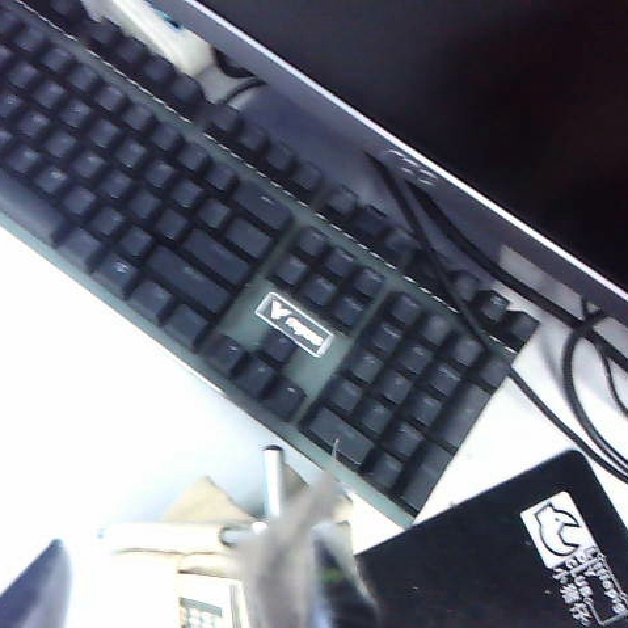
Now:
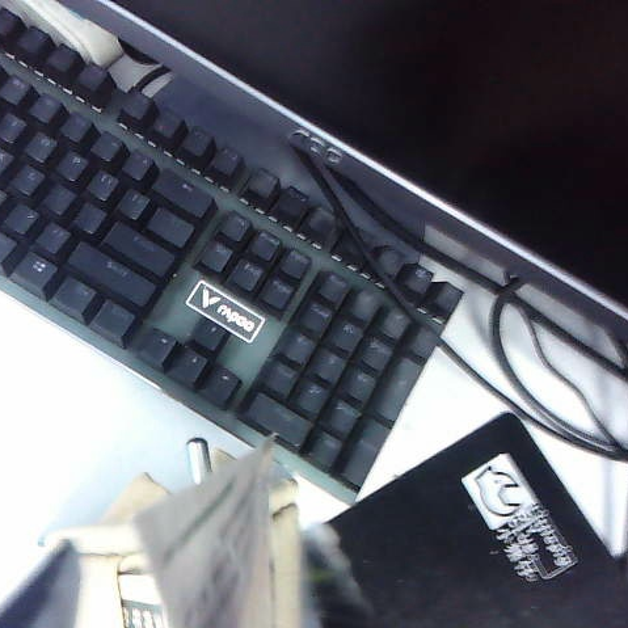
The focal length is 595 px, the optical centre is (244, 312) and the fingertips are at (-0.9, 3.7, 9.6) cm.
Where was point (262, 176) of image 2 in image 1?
[342, 192]
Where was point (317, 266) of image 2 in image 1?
[390, 286]
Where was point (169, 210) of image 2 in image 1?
[248, 220]
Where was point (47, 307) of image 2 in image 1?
[125, 307]
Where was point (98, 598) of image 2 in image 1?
[156, 594]
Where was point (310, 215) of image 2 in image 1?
[386, 234]
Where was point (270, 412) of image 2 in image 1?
[333, 428]
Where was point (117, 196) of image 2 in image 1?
[198, 203]
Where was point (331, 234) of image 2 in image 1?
[405, 254]
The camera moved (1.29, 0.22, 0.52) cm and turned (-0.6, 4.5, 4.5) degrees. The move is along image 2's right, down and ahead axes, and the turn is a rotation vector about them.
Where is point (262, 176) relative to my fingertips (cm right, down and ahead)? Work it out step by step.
In image 1: (342, 192)
Lens distortion: small
With the camera's turn undone = (342, 192) rotated by (0.6, -4.5, -4.5) degrees = (285, 181)
Shift in x = 285 - 262 = 23 px
Pixels from centre = 285 - 244 = 41 px
Depth = (focal length * move right - pixels from centre * move ahead) / shift = (595 * 1.29 - 41 * 0.52) / 23 = (767.55 - 21.32) / 23 = 746.23 / 23 = 32.4 cm
Right of the camera = (x - centre x) * depth / focal length = (262 - 244) * 32.4 / 595 = 1.0 cm
Down from the camera = (y - centre y) * depth / focal length = (176 - 312) * 32.4 / 595 = -7.4 cm
Offset = (right, down, depth) - fingertips = (1.0, -7.4, 32.4) - (-0.9, 3.7, 9.6) = (1.9, -11.1, 22.8) cm
Would closing now pinch that exact spot? no
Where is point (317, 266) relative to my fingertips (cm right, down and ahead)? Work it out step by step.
In image 1: (390, 286)
Lens distortion: small
With the camera's turn undone = (390, 286) rotated by (0.6, -4.5, -4.5) degrees = (339, 271)
Shift in x = 339 - 317 = 22 px
Pixels from centre = 339 - 244 = 95 px
Depth = (focal length * move right - pixels from centre * move ahead) / shift = (595 * 1.29 - 95 * 0.52) / 22 = (767.55 - 49.4) / 22 = 718.15 / 22 = 32.6 cm
Right of the camera = (x - centre x) * depth / focal length = (317 - 244) * 32.6 / 595 = 4.0 cm
Down from the camera = (y - centre y) * depth / focal length = (266 - 312) * 32.6 / 595 = -2.5 cm
Offset = (right, down, depth) - fingertips = (4.0, -2.5, 32.6) - (-0.9, 3.7, 9.6) = (4.9, -6.2, 23.0) cm
Would closing now pinch that exact spot? no
